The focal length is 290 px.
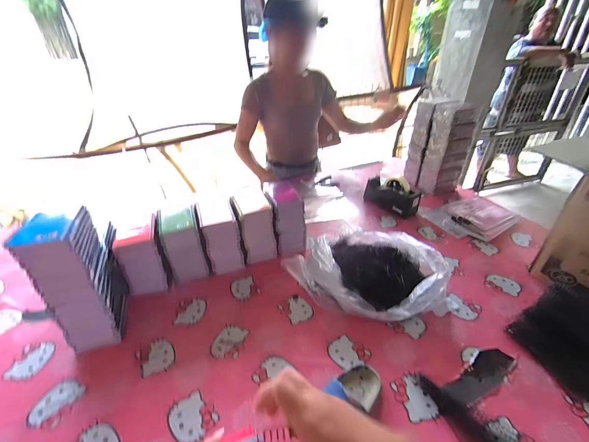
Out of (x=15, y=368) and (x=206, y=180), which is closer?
(x=15, y=368)

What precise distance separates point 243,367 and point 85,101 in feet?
5.215

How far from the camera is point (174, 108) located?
1614 millimetres

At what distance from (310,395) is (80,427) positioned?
50.4 cm

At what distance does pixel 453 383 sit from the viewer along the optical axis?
0.548 metres

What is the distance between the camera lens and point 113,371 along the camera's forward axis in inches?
23.08

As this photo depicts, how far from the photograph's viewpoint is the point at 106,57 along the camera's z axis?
1.427 m

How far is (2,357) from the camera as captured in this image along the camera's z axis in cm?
60.9

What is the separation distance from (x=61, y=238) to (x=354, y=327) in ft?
1.980

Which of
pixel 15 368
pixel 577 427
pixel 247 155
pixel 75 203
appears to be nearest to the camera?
pixel 577 427

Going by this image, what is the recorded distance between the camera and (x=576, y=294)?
25.96 inches

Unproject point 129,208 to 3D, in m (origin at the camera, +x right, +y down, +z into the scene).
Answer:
(-0.937, -0.072, 1.645)

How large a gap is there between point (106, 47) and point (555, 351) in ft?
6.613

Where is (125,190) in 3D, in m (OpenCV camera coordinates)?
(-0.948, -0.173, 1.623)

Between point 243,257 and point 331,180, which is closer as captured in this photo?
point 243,257

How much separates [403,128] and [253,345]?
225.3cm

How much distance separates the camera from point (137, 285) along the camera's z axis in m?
0.734

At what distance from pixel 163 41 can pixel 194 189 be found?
788 millimetres

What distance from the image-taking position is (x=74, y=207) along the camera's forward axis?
59.77 inches

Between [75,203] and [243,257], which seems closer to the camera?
[243,257]

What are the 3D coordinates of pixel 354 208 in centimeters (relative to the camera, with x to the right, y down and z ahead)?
(22.8, -4.8, 109.9)

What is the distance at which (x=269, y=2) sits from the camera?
1.102 metres

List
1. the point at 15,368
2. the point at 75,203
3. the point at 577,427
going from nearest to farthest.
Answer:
the point at 577,427 < the point at 15,368 < the point at 75,203
